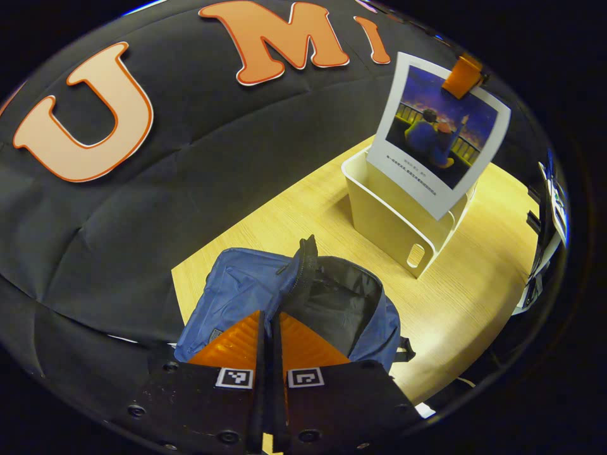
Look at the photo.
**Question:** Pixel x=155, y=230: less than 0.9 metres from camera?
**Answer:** yep

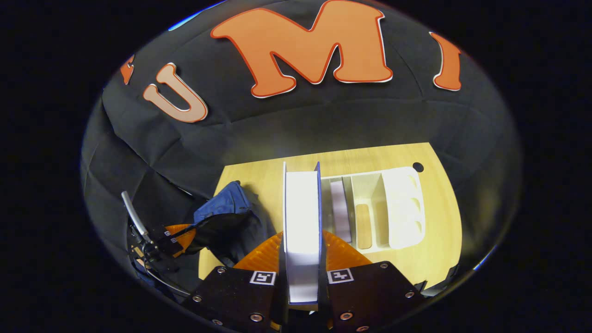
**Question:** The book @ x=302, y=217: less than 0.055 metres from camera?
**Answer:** nope

